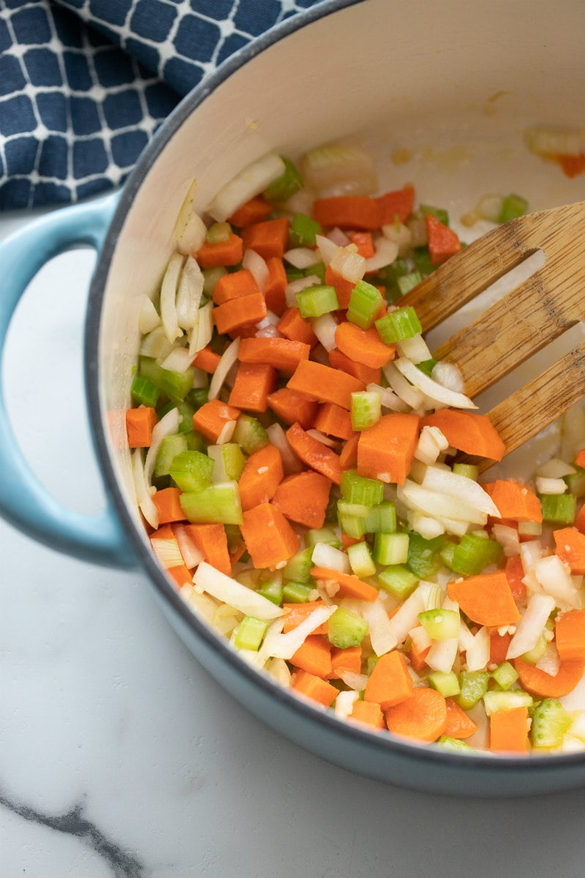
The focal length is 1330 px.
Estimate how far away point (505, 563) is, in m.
0.47
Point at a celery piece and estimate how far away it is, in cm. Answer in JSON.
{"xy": [213, 505], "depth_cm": 44.9}
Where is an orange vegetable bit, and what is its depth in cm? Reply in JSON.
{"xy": [467, 432], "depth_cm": 46.2}
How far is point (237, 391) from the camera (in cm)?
46.7
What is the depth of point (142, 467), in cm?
44.9
